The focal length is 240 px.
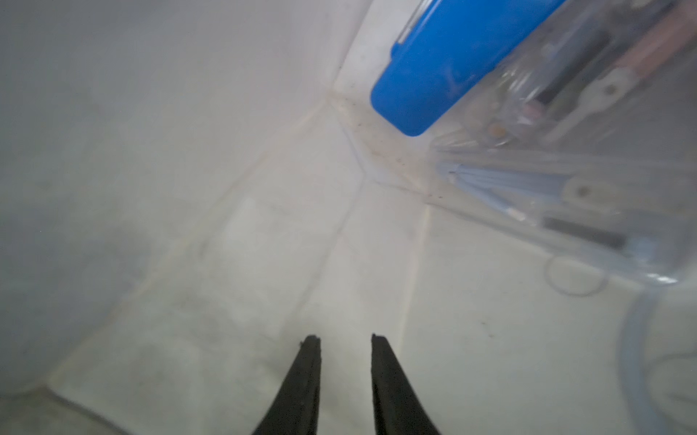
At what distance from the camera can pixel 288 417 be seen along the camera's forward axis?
0.196 feet

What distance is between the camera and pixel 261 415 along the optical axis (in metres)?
0.130

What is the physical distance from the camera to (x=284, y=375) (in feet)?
0.477

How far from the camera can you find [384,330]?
196 millimetres
